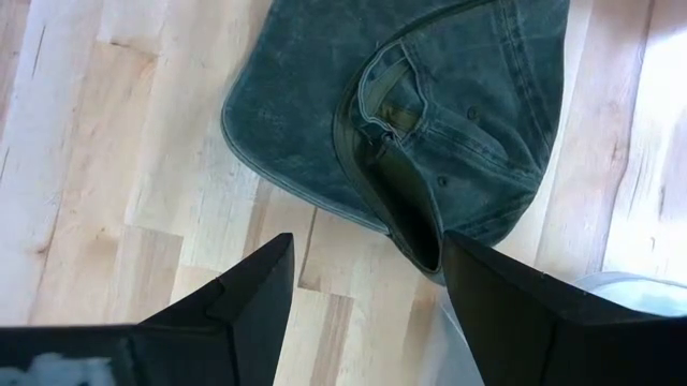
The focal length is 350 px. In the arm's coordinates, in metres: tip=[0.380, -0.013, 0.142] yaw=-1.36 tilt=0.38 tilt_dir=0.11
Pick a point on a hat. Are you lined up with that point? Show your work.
Hat: pixel (392, 112)
Going straight down, the gripper lands at: (348, 221)
Gap right in the image ≈ 0.031 m
Gap up in the image ≈ 0.079 m
Image right, in the arm's axes = (cos(yaw), sin(yaw)) = (cos(-1.36), sin(-1.36)) = (0.209, -0.978)
Image up, in the arm's axes = (-sin(yaw), cos(yaw)) = (0.978, 0.209)
Move = gap right × image right + gap up × image up = 0.031 × (0.209, -0.978) + 0.079 × (0.978, 0.209) = (0.084, -0.014) m
New position = tip + move = (0.380, -0.013) + (0.084, -0.014) = (0.464, -0.027) m
Length of the move = √(0.084² + (-0.014)²) = 0.085 m
Lined up (within 0.02 m)? 0.085 ≥ 0.02, so no
